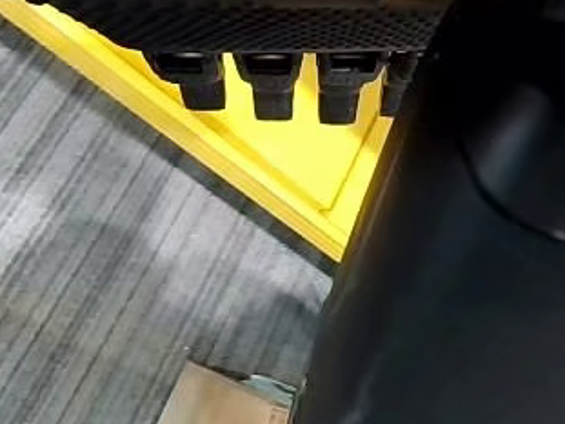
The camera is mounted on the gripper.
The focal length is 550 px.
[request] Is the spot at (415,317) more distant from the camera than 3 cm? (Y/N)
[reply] Y
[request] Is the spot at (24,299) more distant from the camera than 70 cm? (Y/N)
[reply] N
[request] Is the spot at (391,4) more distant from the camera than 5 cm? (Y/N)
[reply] Y
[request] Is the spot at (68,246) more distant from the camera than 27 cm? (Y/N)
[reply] Y
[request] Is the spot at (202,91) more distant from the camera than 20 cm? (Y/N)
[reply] N
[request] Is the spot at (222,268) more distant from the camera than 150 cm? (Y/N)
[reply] N
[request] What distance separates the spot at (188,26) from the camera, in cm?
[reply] around 8.0 cm
